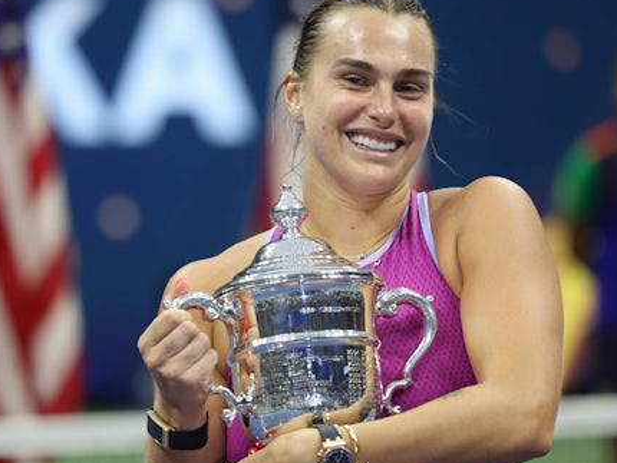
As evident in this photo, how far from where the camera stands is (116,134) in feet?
69.8

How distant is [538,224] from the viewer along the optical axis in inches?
155

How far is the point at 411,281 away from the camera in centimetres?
394

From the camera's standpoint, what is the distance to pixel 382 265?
3995mm

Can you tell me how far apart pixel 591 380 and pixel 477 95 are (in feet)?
8.51

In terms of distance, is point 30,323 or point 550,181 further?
point 550,181

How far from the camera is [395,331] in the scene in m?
3.96

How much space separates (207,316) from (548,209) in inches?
682

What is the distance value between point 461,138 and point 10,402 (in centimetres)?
908

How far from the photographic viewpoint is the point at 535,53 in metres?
21.2

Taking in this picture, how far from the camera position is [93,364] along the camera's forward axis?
21962 mm

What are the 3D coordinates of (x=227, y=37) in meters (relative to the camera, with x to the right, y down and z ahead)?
(-0.54, -1.30, 21.04)

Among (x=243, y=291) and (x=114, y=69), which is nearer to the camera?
(x=243, y=291)

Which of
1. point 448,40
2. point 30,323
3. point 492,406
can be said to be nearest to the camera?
point 492,406

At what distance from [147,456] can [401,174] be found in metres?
0.49

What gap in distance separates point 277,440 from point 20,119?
344 inches

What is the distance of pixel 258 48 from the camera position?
839 inches

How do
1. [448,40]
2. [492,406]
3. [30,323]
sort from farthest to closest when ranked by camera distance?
1. [448,40]
2. [30,323]
3. [492,406]

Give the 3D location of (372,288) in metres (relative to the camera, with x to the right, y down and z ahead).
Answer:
(0.08, 0.07, 3.75)

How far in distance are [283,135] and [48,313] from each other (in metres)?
6.99

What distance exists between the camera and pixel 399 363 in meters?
3.93

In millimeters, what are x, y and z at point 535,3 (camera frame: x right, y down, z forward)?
(1540, -1545, 21179)
